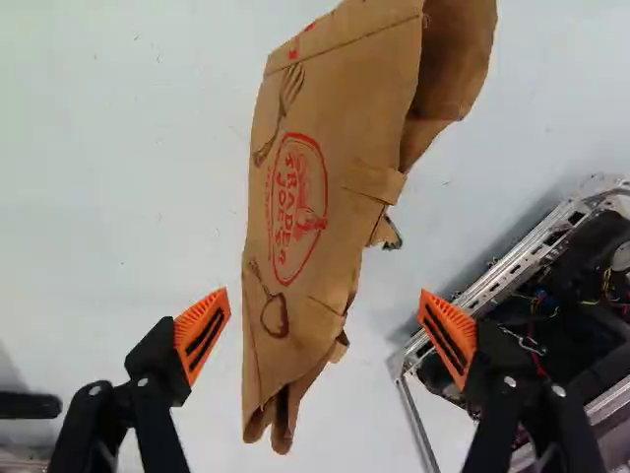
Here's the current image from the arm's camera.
Operator: whether the bag @ 331,187 is farther from the viewer than point 472,278
Answer yes or no.
Robot: no
Operator: how far away is point 383,442 from the camera in this shot
[meters] No need to be exact.
Robot: around 0.76 metres
Operator: Farther one, point 286,361 or point 193,77?
Robot: point 193,77
Operator: Please verify whether the lens is less than 0.25 metres from point 207,92. Answer yes or no.
Robot: no
Operator: I'd like to know the distance between the bag @ 331,187 and point 472,278. [meters] No need to be exact.
Robot: around 0.50 metres
Operator: depth of point 436,15
[meters] No need to be exact.
Robot: around 0.13 metres
Operator: how far away is point 229,333 from the camera in this shot
[meters] No need to be exact.
Robot: around 0.57 metres
